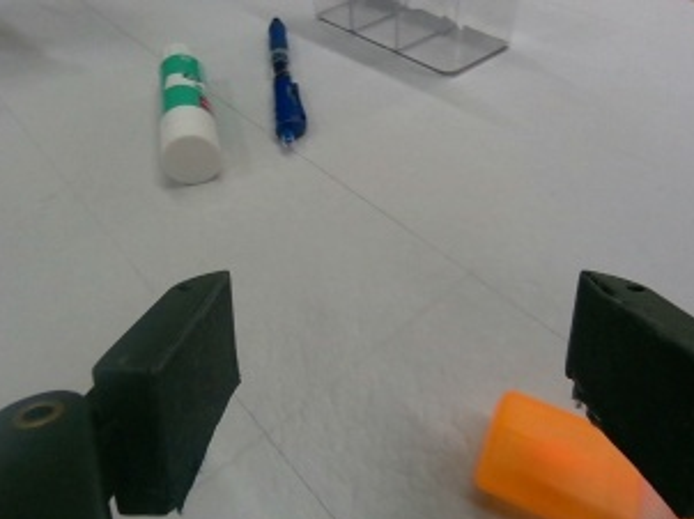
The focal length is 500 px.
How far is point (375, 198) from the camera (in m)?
0.22
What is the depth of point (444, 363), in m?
0.16
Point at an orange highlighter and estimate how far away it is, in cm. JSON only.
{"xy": [552, 469], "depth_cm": 12.1}
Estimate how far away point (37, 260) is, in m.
0.20
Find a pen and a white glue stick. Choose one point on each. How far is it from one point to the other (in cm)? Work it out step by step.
Pen: at (288, 109), depth: about 24.9 cm
White glue stick: at (191, 159), depth: about 21.7 cm
Offset across the image: about 5.0 cm
Depth offset = 24.9 - 21.7 = 3.2 cm
Distance = sqrt(offset across the image^2 + depth offset^2) = sqrt(5.0^2 + 3.2^2) = 5.9 cm
